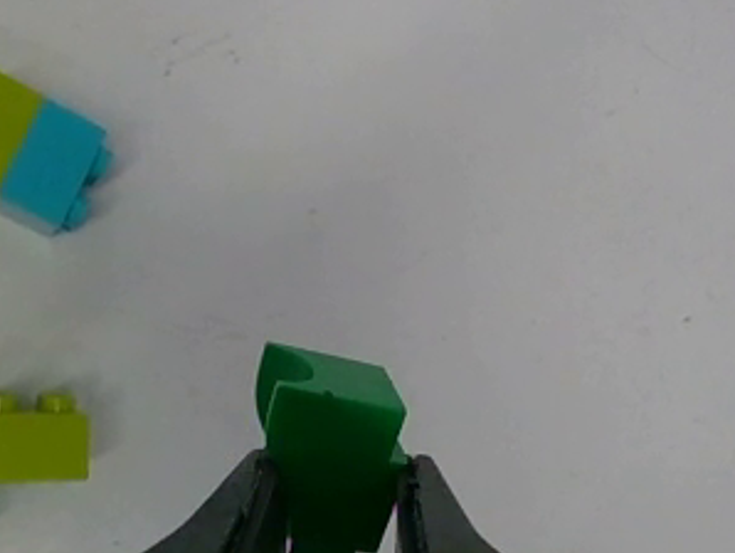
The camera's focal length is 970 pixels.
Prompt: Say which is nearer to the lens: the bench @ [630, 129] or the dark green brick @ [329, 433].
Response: the dark green brick

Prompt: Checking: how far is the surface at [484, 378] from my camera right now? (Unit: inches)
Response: 14.1 in

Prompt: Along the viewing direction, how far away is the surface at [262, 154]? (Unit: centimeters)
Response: 33.0 cm

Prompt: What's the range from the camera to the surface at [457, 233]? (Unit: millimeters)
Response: 358 mm

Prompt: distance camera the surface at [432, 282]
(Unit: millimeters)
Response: 352 mm

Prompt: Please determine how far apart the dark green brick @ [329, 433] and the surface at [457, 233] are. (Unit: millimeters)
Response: 232 mm

